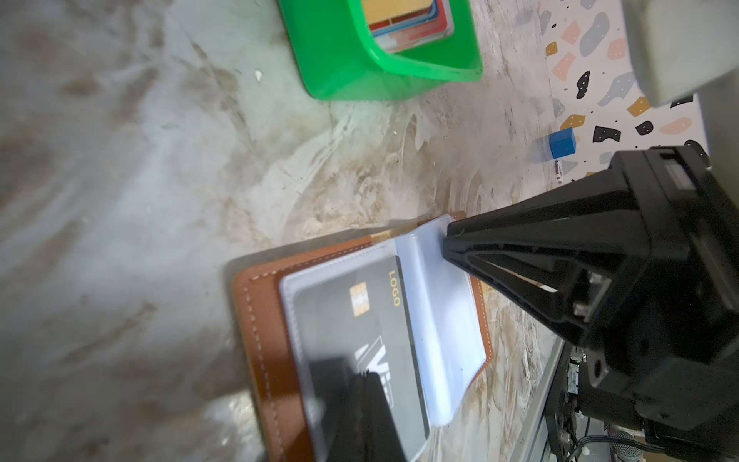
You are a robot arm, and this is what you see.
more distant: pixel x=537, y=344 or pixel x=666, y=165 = pixel x=537, y=344
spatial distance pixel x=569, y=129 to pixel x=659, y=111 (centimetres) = 19.6
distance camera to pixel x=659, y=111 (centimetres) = 45.8
